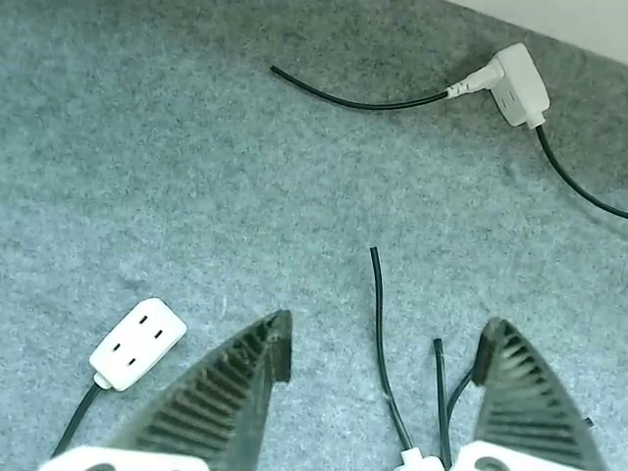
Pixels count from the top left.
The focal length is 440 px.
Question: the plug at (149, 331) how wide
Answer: roughly 3.1 cm

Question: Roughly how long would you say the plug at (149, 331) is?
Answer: roughly 6.0 cm

